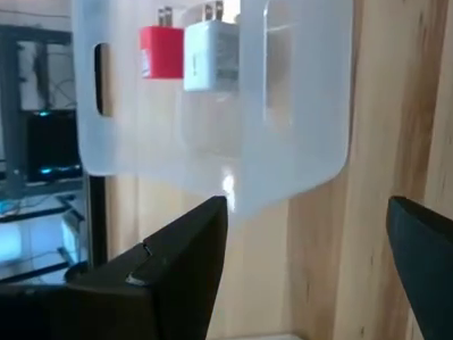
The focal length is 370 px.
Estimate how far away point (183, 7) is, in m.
0.298
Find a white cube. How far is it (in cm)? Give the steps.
Location: (210, 56)
Endpoints: (211, 19), (211, 91)
Size in pixels = 91 - 19 = 72 px
Real size ~ 4.5 cm
Depth = focal length * real size / size in pixels = 370 * 4.5 / 72 = 23.1 cm
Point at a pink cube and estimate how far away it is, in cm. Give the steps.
Location: (159, 52)
Endpoints: (161, 26), (161, 79)
Size in pixels = 79 - 26 = 53 px
Real size ~ 3.9 cm
Depth = focal length * real size / size in pixels = 370 * 3.9 / 53 = 27.2 cm
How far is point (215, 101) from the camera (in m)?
0.283
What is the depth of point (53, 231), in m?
3.013
